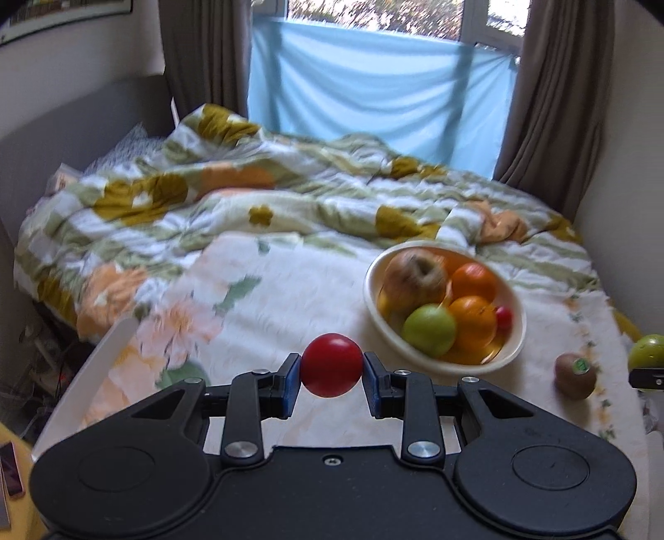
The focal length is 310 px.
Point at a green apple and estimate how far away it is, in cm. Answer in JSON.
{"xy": [429, 328], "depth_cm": 26.9}
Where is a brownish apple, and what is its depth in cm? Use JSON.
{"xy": [413, 278], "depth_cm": 29.6}
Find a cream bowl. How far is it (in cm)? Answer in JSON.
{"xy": [510, 353], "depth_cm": 27.2}
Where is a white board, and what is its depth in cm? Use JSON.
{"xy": [87, 373], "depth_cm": 21.8}
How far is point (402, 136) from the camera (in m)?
1.346
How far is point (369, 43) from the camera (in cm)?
107.8
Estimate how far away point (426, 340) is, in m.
0.268
